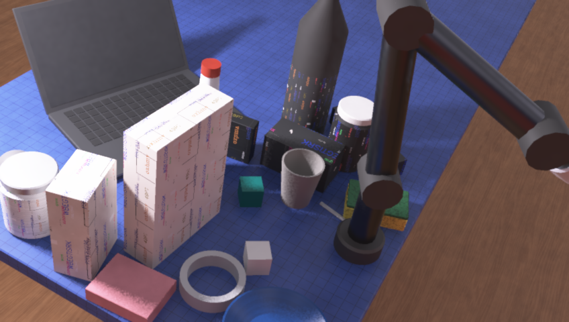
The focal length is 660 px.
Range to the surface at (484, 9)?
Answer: It's about 1.856 m away.
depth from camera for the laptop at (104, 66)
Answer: I'd estimate 1.260 m.
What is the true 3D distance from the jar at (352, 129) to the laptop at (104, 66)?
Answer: Just about 0.492 m.
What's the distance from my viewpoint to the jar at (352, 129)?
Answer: 1.153 m or so.
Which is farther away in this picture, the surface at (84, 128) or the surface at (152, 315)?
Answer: The surface at (84, 128).
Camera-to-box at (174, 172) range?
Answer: Roughly 0.901 m.
